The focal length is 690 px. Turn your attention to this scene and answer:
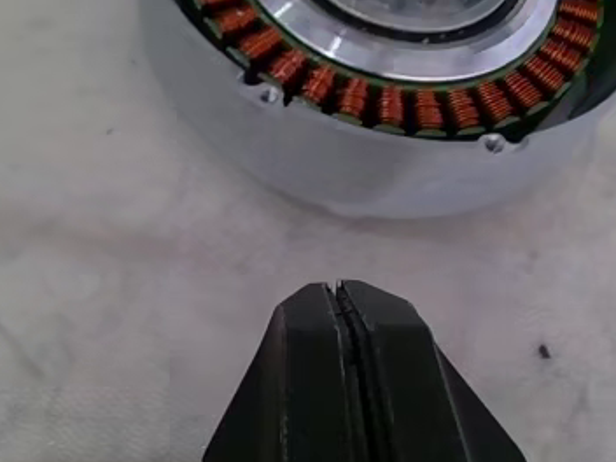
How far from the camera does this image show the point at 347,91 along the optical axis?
11.1 cm

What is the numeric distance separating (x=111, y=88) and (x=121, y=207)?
25mm

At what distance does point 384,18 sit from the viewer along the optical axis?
4.57 inches

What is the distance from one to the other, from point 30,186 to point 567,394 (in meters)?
0.100

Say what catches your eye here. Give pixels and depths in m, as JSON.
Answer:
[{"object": "housing", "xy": [398, 0], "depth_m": 0.118}]

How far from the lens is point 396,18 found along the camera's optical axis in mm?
117

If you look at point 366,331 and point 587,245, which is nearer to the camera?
point 366,331

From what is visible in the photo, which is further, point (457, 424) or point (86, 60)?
point (86, 60)

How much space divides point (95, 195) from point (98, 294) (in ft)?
0.061

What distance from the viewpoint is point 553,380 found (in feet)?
0.395

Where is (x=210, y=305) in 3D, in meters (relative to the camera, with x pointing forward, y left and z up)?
(0.117, 0.016, -0.013)

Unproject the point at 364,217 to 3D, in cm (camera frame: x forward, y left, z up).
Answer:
(12.7, -1.0, 0.2)

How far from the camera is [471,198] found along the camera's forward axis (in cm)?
11.8

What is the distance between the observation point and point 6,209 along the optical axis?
118 millimetres

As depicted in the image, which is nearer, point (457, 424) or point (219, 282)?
point (457, 424)

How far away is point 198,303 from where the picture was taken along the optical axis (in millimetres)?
116

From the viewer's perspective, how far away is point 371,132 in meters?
0.102

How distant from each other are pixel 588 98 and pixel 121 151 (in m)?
0.081
